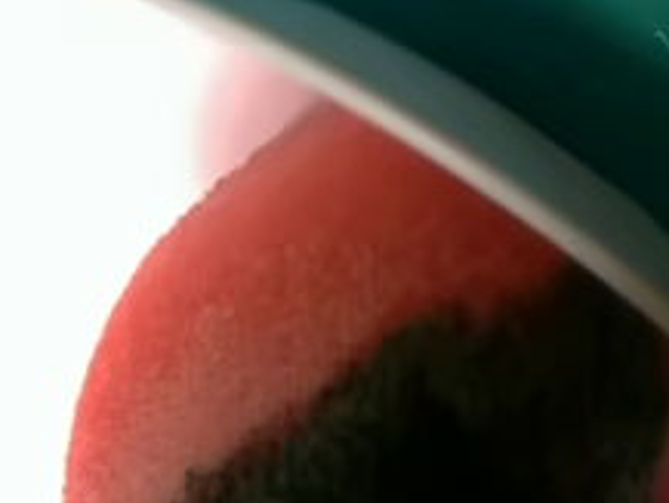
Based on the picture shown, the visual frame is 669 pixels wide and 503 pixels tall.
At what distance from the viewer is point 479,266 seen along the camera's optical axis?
3.05 inches

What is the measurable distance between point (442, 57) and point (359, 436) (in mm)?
31

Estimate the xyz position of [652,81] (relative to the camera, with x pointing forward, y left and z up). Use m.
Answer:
(0.073, -0.024, 0.013)

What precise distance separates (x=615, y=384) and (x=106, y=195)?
5.7cm

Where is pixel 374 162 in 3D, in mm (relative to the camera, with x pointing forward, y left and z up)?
(83, -4, 7)

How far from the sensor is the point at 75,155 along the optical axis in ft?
0.35

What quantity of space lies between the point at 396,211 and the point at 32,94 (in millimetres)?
43

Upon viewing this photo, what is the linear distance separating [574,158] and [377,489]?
0.099 ft

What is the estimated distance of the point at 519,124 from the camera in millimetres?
80

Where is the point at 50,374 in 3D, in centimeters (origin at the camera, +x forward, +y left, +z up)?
(13.0, 3.2, -1.4)

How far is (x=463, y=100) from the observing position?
0.264ft

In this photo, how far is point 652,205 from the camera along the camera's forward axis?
7.9 centimetres

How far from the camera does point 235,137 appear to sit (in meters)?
0.10

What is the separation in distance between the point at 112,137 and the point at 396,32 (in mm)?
34

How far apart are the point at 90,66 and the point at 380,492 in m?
0.05

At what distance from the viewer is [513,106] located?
0.08 m

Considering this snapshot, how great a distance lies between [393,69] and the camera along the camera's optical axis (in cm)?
8.1

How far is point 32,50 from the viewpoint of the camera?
101 mm
